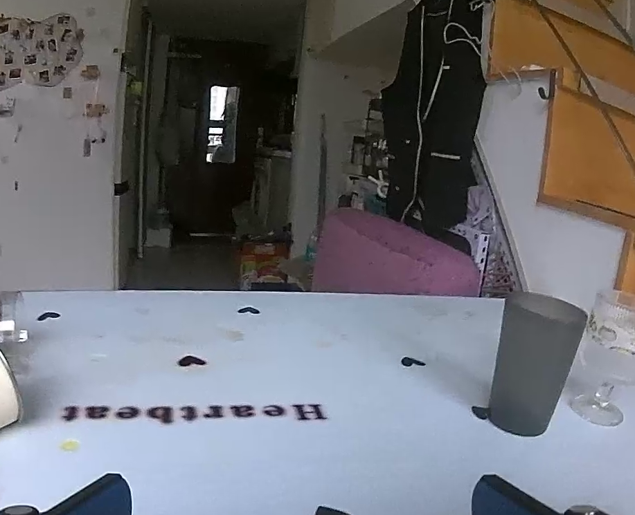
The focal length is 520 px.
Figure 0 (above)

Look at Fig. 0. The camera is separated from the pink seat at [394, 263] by 1.17 m.
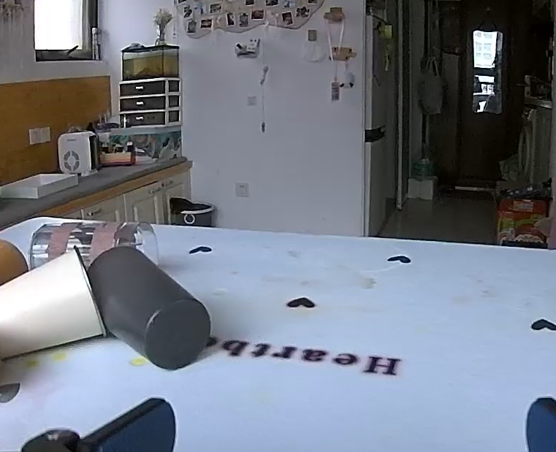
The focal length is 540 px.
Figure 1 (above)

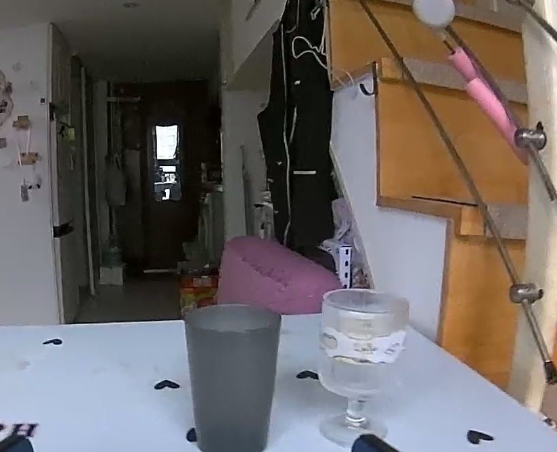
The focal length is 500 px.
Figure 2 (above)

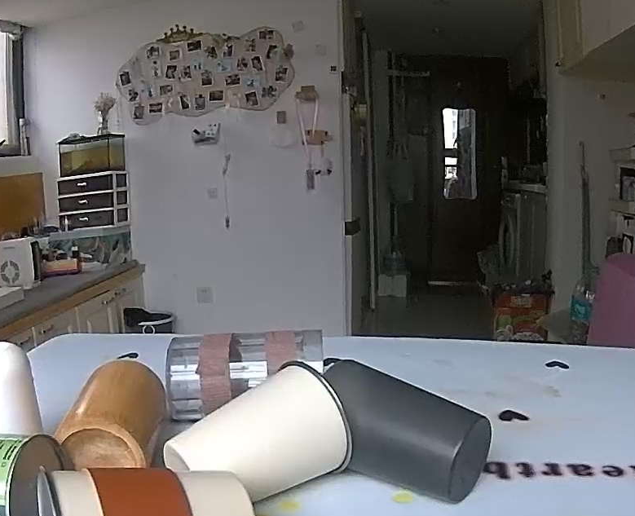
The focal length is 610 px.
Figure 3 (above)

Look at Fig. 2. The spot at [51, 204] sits 2.78 m from the camera.
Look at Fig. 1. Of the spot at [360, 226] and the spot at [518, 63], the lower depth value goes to the spot at [360, 226].
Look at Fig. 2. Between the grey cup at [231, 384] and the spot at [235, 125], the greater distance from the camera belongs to the spot at [235, 125].
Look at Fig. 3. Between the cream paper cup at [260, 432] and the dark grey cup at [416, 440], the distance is 0.10 m.
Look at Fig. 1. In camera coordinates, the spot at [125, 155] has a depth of 3.02 m.
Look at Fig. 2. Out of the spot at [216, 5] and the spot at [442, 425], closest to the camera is the spot at [442, 425].
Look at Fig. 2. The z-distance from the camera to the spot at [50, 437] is 0.37 m.
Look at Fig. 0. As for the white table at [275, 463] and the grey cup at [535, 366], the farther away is the grey cup.
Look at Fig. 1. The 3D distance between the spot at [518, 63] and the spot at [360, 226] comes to 2.42 m.
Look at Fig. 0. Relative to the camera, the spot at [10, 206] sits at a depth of 2.62 m.
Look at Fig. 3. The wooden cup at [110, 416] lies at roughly 0.36 m from the camera.
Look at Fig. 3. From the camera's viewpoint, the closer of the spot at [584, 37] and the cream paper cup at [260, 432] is the cream paper cup at [260, 432].
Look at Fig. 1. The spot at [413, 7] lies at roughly 4.21 m from the camera.
